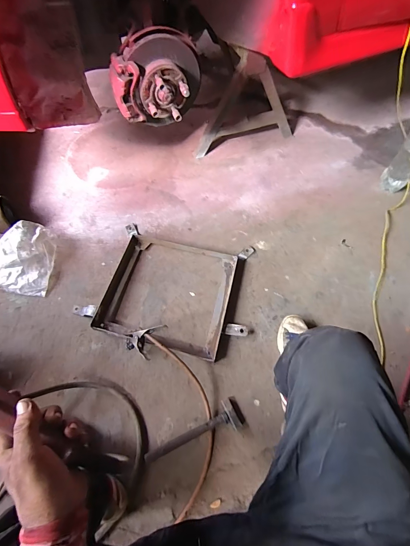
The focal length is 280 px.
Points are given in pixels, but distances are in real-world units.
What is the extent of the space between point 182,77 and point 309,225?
666mm

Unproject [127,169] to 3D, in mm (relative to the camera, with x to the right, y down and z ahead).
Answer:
(-356, -473, 1289)

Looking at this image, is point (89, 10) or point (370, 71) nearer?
point (89, 10)

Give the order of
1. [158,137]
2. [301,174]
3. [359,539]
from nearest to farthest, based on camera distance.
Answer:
[359,539], [301,174], [158,137]

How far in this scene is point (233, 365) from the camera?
0.866 metres

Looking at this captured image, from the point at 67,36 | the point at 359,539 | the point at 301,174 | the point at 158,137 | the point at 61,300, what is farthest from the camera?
the point at 158,137

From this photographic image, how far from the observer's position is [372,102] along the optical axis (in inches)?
59.14

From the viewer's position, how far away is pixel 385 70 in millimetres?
1428

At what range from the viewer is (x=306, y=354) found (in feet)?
1.379

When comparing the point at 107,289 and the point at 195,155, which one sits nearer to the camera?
the point at 107,289

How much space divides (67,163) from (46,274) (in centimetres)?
58.6

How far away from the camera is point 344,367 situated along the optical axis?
14.85 inches

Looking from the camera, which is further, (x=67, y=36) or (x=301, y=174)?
(x=301, y=174)

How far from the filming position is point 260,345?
2.955ft

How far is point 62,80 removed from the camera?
71.4 centimetres

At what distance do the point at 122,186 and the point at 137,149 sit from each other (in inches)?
9.76

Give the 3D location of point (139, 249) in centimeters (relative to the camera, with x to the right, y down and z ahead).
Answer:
(-24.5, -8.8, 105.0)

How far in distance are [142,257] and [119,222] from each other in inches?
7.67

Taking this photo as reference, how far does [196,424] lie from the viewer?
0.795m

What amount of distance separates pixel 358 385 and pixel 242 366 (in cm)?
52.2

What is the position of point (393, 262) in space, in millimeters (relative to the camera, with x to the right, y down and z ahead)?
(657, -36, 1020)

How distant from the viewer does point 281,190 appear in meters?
1.204

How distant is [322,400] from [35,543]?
1.127ft
